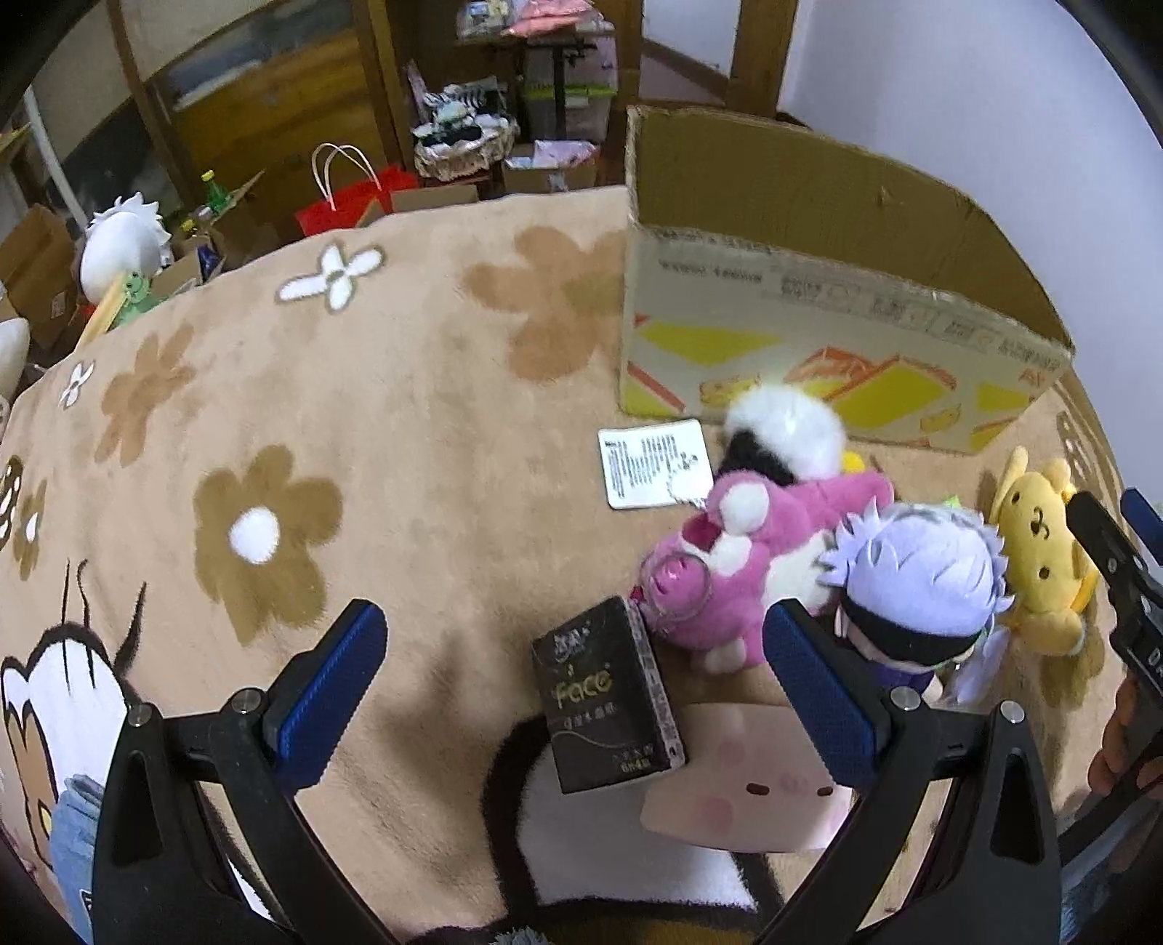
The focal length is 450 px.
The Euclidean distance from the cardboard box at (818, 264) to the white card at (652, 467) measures 11.9 cm.
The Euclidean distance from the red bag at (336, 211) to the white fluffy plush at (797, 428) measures 80.1 cm.
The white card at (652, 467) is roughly 5.1 cm across.
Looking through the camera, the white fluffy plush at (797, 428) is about 16.8 cm away.
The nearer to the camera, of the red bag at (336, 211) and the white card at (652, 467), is the white card.
